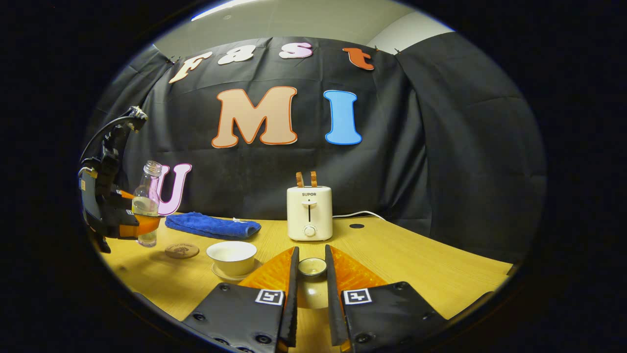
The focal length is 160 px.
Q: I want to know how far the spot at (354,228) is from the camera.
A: 56.2 centimeters
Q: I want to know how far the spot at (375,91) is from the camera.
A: 72.7 centimeters
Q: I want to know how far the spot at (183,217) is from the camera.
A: 43.4 centimeters
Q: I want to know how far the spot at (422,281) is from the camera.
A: 17.2 centimeters
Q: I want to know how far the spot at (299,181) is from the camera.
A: 54.6 centimeters
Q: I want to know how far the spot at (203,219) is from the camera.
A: 45.8 centimeters
